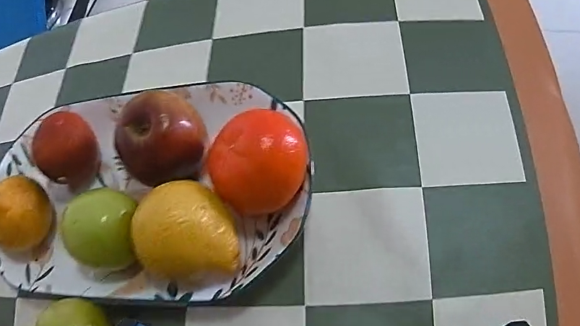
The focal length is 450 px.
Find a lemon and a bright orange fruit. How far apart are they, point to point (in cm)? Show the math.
Lemon: pixel (182, 227), depth ≈ 23.4 cm
Bright orange fruit: pixel (258, 159), depth ≈ 24.4 cm
Difference in the image plane ≈ 5.6 cm
Depth difference = 24.4 - 23.4 = 1.0 cm
Straight-line distance = √(difference in the image plane² + depth difference²) = √(5.6² + 1.0²) = 5.7 cm
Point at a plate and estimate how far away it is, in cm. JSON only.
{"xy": [50, 272], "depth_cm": 28.3}
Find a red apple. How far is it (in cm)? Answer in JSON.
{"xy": [162, 136], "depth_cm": 25.8}
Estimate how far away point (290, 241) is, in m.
0.258
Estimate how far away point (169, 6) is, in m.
0.382
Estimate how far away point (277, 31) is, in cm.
35.2
